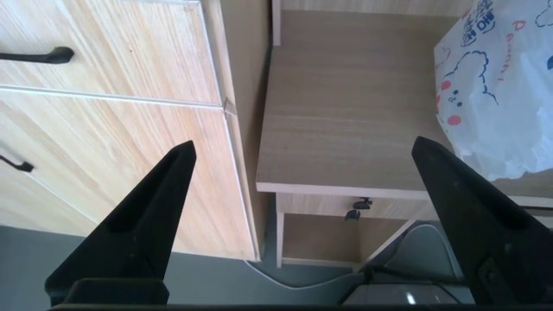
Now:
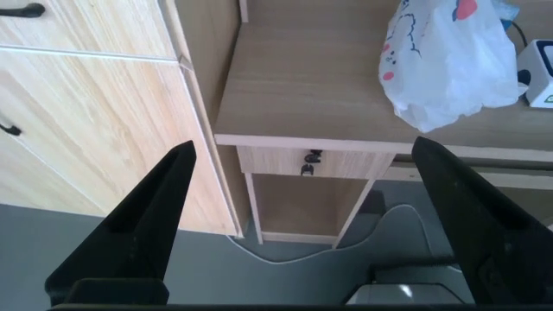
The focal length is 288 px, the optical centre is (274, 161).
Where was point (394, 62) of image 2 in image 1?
[460, 104]
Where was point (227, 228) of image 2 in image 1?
[246, 254]
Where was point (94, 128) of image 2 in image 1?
[115, 166]
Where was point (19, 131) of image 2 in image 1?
[31, 167]
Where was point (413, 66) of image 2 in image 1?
[487, 111]
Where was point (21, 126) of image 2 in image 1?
[34, 162]
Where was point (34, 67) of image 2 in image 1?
[55, 109]
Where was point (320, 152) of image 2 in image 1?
[371, 200]
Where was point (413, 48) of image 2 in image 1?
[485, 91]
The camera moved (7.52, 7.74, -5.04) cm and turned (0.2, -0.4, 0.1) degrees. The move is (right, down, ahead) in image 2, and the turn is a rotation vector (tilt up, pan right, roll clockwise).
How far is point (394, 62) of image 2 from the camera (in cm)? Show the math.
In image 1: (460, 104)
Lens distortion: small
With the camera's turn undone = (460, 104) rotated by (-0.2, 0.4, -0.1) degrees = (463, 104)
Parallax in x = 463 − 394 = 69 px
Pixels from centre = 463 − 274 = 189 px
Depth = (focal length × move right − pixels from centre × move ahead) / parallax = (288 × 7.52 − 189 × (-5.04)) / 69 = (2165.76 − (-952.56)) / 69 = 3118.32 / 69 = 45.2 cm
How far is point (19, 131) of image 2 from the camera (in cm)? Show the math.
In image 1: (31, 167)
Lens distortion: small
With the camera's turn undone = (31, 167) rotated by (-0.2, 0.4, -0.1) degrees = (34, 168)
Parallax in y = 168 − 131 = 37 px
Pixels from centre = 168 − 161 = 7 px
Depth = (focal length × move down − pixels from centre × move ahead) / parallax = (288 × 7.74 − 7 × (-5.04)) / 37 = (2229.12 − (-35.28)) / 37 = 2264.4 / 37 = 61.2 cm
